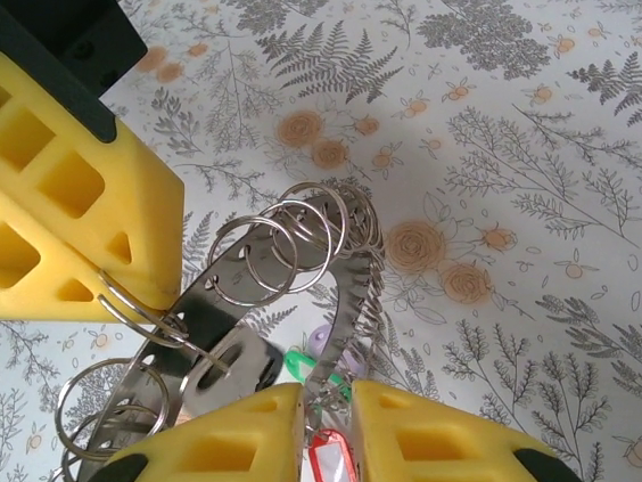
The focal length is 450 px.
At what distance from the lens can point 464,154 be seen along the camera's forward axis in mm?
328

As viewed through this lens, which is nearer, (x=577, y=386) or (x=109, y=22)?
(x=109, y=22)

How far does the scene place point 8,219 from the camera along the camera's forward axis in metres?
0.085

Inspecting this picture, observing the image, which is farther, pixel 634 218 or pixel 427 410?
pixel 634 218

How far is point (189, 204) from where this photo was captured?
0.361 m

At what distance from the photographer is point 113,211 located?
0.296 feet

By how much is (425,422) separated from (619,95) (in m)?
0.353

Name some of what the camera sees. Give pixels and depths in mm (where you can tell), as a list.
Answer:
- green key [305,365]
- keyring [361,264]
- red-tagged key [332,475]: 239 mm

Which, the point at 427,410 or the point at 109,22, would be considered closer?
the point at 427,410

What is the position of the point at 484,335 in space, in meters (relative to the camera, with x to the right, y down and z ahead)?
(0.097, 0.056, 0.263)

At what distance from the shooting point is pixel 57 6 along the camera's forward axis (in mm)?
120

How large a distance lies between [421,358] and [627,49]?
296 mm

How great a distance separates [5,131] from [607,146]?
13.60 inches

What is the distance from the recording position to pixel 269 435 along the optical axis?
6.9cm

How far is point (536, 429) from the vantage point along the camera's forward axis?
0.235m

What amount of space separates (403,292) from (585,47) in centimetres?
25.8

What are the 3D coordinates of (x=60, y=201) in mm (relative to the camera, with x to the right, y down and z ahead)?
(-53, -8, 91)

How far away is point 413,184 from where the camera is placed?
325 mm
